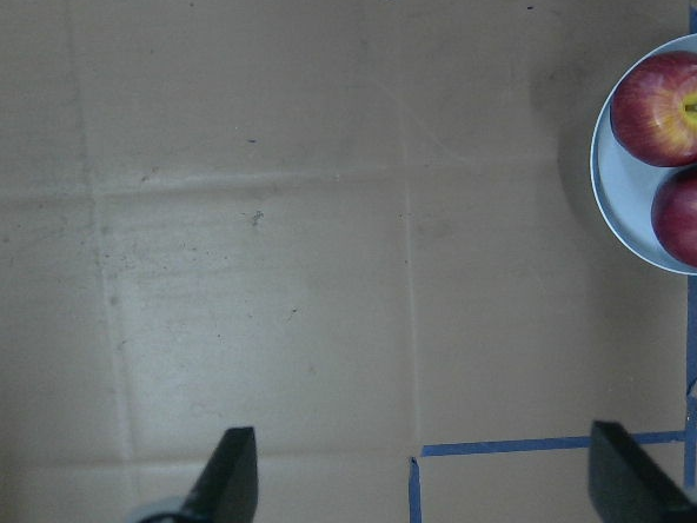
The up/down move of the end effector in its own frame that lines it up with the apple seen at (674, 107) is 125mm up.
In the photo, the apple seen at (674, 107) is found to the right of the gripper.
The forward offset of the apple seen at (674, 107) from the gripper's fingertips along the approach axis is 212mm.
